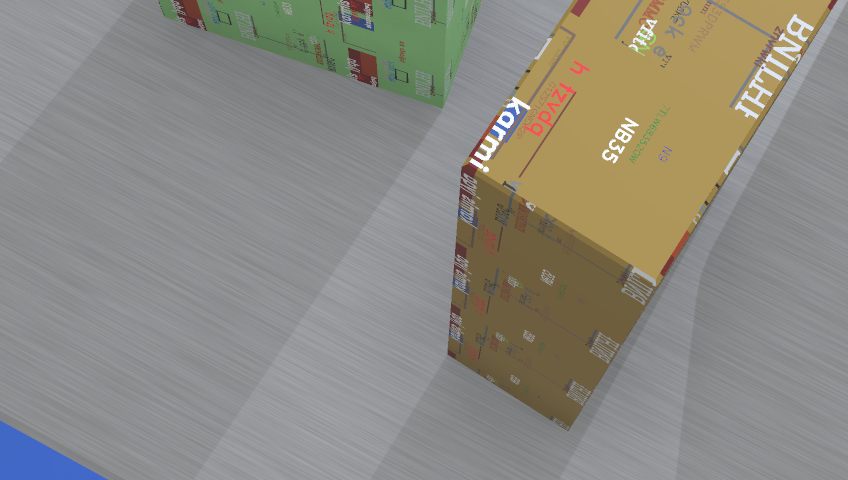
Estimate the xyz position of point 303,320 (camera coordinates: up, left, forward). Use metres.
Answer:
(-0.022, 0.033, 0.450)

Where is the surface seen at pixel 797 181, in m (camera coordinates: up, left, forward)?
(0.016, -0.105, 0.460)

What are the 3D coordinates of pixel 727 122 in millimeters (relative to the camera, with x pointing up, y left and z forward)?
(20, -52, 281)

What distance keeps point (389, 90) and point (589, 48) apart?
0.186 m

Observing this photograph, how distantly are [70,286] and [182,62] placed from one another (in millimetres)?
72

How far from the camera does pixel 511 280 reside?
0.330 meters

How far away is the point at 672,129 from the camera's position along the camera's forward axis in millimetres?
280

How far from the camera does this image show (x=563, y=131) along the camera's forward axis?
28.0cm

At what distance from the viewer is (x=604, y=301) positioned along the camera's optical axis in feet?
0.990

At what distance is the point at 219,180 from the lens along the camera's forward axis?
18.13 inches

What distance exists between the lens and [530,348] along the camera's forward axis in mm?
376

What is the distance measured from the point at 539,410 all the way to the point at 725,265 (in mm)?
67

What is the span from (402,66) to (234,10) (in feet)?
0.160

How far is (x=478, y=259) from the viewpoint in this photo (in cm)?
33.1

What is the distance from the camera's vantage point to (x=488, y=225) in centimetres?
30.3

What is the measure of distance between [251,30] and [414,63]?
5.1 cm

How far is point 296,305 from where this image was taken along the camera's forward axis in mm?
451

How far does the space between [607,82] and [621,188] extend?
19mm
